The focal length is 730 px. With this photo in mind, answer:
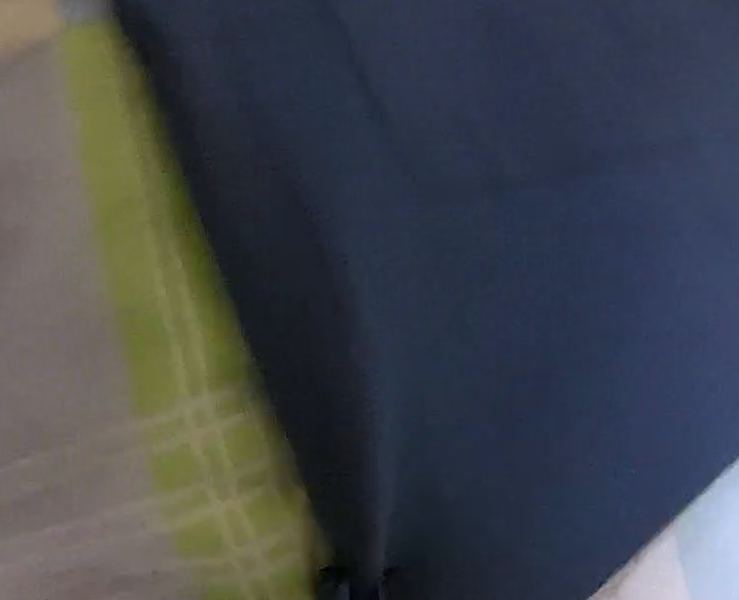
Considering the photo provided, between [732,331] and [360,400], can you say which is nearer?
[360,400]

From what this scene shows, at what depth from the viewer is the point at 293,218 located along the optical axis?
136 millimetres

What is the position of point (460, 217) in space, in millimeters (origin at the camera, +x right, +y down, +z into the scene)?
(20, -18, 157)

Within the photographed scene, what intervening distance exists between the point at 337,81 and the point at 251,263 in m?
0.045

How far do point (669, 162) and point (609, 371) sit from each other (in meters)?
0.074

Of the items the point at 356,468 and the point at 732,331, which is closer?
the point at 356,468

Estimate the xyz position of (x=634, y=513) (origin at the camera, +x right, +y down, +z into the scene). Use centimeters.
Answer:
(6.1, 4.8, 15.3)

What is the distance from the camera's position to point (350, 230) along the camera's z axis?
13.9 centimetres

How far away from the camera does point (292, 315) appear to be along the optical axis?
134 millimetres

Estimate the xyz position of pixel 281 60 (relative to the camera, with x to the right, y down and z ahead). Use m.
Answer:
(-0.018, -0.050, 0.143)

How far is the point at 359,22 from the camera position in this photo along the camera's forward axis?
6.29 inches

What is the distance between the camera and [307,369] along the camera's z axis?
0.432 feet

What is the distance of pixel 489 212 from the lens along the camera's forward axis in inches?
6.34

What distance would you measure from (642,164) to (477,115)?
0.055 m

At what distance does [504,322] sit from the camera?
153 millimetres

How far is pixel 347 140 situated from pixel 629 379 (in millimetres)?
85

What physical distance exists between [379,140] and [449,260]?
0.096 feet

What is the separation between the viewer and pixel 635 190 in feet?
0.609

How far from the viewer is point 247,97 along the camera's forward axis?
13.9 centimetres

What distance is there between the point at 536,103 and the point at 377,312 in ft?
0.263
